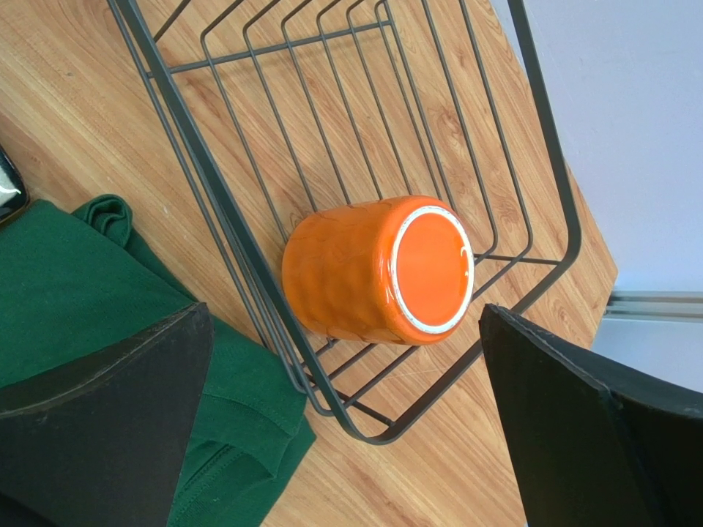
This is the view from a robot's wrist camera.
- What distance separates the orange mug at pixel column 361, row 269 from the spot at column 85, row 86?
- 7.0 inches
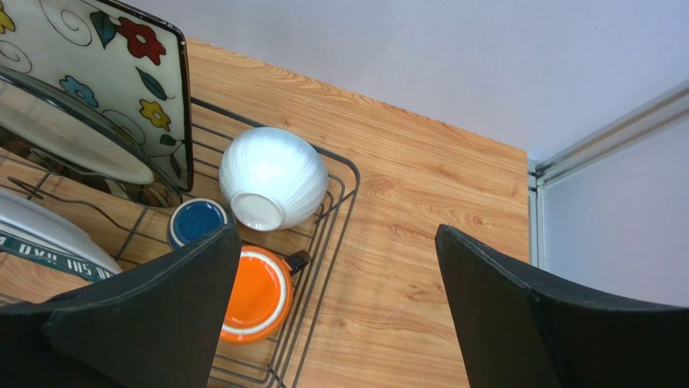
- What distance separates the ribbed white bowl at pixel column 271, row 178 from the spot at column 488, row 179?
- 14.5 inches
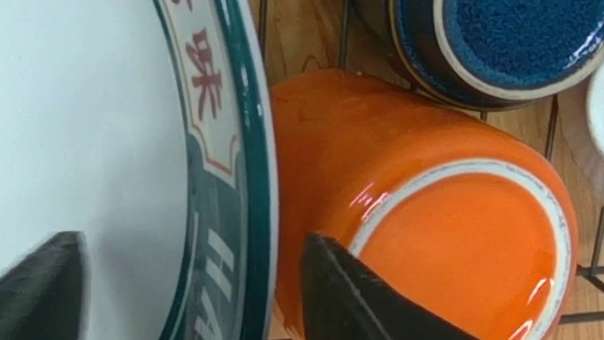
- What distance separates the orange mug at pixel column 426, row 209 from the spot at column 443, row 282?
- 0.9 inches
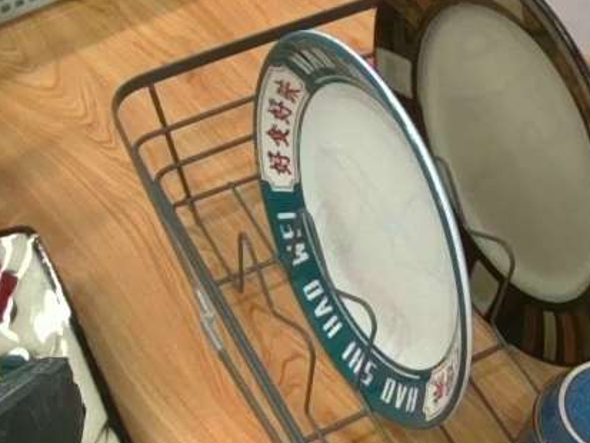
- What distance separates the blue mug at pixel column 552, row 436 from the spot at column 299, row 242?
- 7.4 inches
